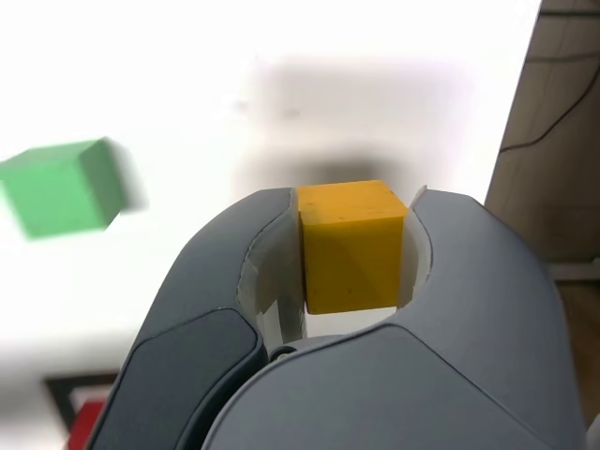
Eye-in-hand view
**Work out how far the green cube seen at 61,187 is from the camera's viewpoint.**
17.5cm

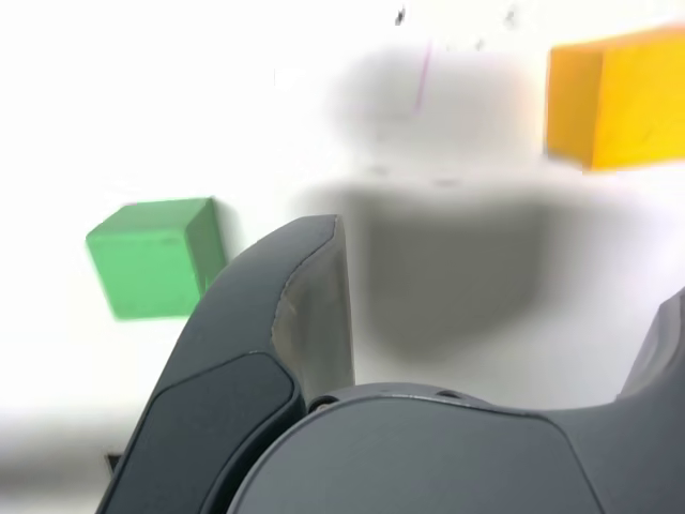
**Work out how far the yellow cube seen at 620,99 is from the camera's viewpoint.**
13.7cm

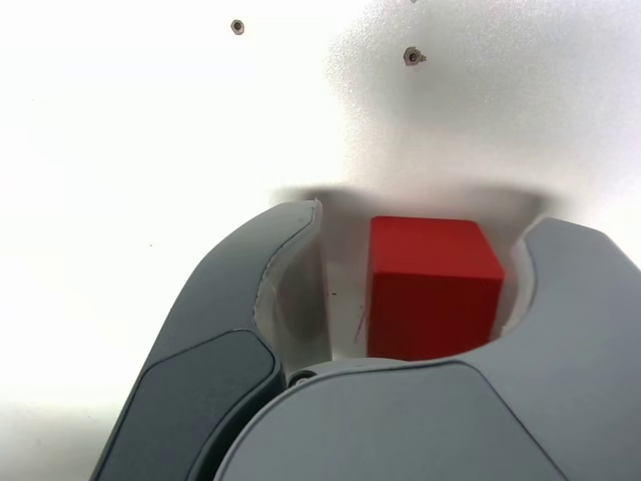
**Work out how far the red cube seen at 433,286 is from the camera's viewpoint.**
11.5cm

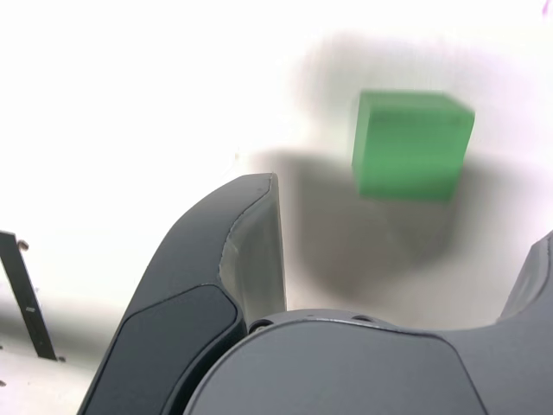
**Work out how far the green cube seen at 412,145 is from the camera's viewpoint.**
13.5cm

